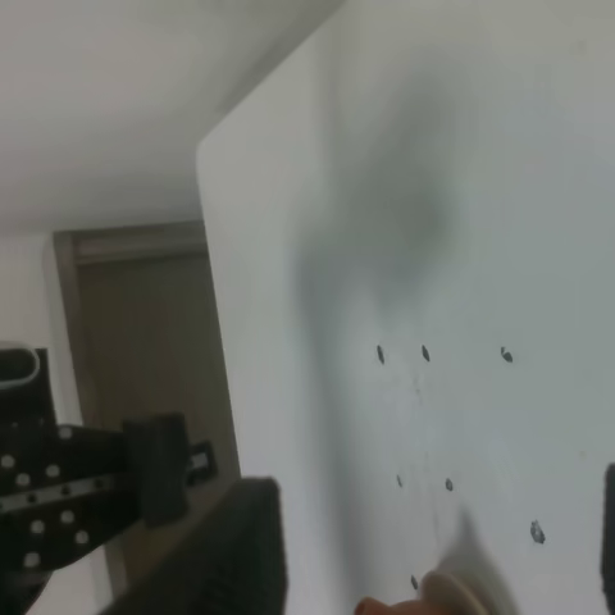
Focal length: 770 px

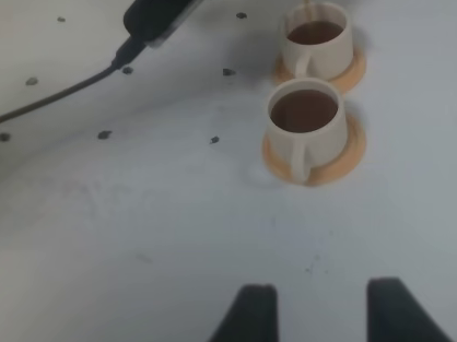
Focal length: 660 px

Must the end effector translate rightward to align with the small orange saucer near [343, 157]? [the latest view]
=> yes
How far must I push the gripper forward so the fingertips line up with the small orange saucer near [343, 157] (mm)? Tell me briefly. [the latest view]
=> Roughly 308 millimetres.
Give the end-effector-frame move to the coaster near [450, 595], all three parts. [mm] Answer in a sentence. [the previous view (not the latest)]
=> The move is 21 millimetres right, 241 millimetres down and 246 millimetres forward.
